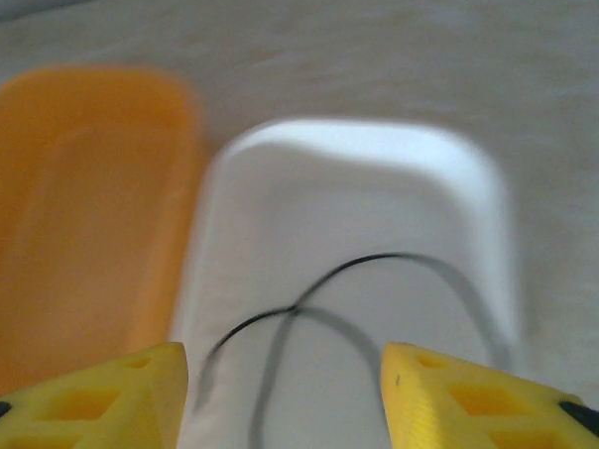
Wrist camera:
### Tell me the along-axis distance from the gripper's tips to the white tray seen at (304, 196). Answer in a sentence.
Depth-wise, along the approach, the white tray seen at (304, 196) lies in front of the fingers by 193mm.

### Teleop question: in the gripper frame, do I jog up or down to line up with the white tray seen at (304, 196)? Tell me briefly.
It's down.

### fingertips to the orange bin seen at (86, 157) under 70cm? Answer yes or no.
yes

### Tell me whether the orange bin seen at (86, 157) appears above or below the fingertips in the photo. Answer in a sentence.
The orange bin seen at (86, 157) appears above the fingertips in the photo.

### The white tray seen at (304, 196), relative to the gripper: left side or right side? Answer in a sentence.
To grasp the white tray seen at (304, 196), the jaws have to slide right.

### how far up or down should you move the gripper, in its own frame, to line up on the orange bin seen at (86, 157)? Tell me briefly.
Move the gripper 23mm down.

